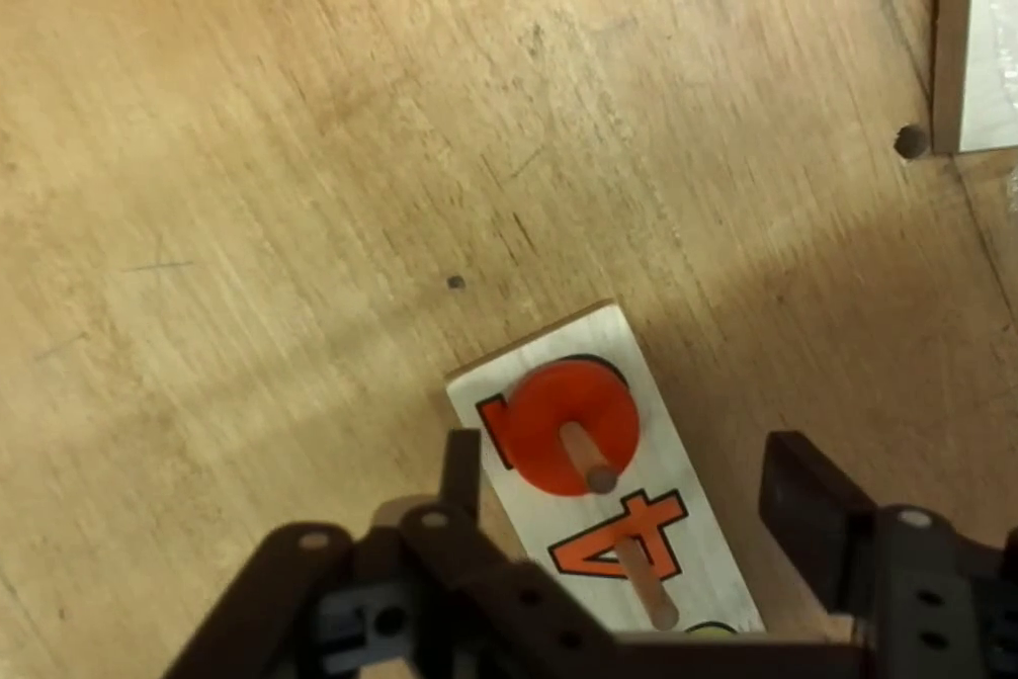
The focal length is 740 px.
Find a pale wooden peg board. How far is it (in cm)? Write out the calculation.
Location: (552, 517)
Edge pixels: (520, 539), (690, 462)
Apparent size = sqrt((690 - 520)^2 + (539 - 462)^2) = 187 px
Real size ≈ 5.6 cm
Distance = focal length * real size / apparent size = 740 * 5.6 / 187 = 22.2 cm
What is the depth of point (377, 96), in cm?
20.2
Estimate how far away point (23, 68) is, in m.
0.199
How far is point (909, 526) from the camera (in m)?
0.119
